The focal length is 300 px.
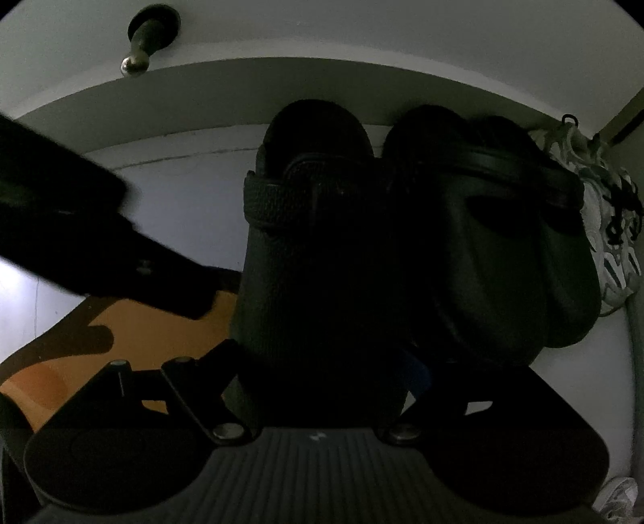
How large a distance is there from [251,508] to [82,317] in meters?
0.20

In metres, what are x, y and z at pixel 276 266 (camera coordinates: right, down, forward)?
(-0.017, -0.003, 0.101)

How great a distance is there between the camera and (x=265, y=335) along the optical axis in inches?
4.04

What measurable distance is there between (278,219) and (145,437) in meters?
0.07

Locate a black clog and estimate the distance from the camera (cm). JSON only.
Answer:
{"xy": [318, 242], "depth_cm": 10.1}

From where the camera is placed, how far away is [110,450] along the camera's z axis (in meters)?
0.04

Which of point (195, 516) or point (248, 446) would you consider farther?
point (248, 446)

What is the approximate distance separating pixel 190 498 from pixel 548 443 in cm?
7.3

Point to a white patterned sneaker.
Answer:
[612, 234]

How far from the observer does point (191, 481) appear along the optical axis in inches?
1.64

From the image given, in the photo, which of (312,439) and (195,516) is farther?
(312,439)

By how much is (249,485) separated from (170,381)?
0.144 feet

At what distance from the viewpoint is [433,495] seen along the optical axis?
40 millimetres

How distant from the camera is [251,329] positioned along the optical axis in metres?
0.11

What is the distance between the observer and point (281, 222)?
9.6 centimetres

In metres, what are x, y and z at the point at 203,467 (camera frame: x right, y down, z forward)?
(-0.024, 0.037, 0.046)

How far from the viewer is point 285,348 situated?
0.10 m

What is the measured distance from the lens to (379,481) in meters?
0.04
